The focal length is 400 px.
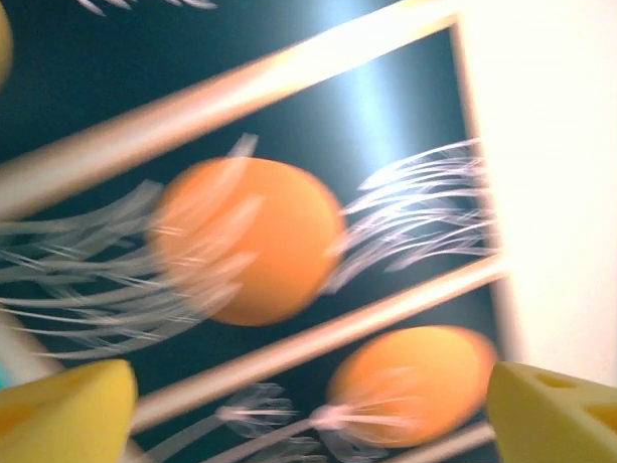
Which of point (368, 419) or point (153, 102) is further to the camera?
point (368, 419)

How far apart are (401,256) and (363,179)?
0.409 feet

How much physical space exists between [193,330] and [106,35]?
14.08 inches

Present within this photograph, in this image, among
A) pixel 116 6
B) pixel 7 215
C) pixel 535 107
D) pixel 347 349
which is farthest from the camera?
pixel 347 349

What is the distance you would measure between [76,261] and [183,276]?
0.123m

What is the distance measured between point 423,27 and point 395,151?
0.133 meters

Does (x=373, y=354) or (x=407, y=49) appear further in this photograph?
(x=373, y=354)

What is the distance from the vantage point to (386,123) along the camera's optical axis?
0.459 m

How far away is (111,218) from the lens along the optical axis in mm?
448

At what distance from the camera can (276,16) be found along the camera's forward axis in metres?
0.395

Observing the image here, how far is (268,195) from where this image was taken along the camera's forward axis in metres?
0.470

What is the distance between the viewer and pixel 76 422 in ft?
0.229

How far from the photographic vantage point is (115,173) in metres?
0.429

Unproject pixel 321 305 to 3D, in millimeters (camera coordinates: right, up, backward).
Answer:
(18, -102, -548)

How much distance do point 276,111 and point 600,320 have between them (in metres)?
0.632

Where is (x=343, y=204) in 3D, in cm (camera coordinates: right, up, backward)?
(4.3, 3.3, -49.1)

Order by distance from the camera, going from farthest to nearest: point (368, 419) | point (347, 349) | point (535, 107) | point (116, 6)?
point (368, 419) → point (347, 349) → point (535, 107) → point (116, 6)

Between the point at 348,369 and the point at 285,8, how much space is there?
489mm

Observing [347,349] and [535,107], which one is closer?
[535,107]

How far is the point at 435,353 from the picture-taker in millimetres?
624

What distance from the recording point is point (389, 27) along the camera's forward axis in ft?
1.369

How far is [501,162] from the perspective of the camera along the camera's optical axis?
1.663 ft

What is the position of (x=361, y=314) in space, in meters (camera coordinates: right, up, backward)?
(0.076, -0.118, -0.567)
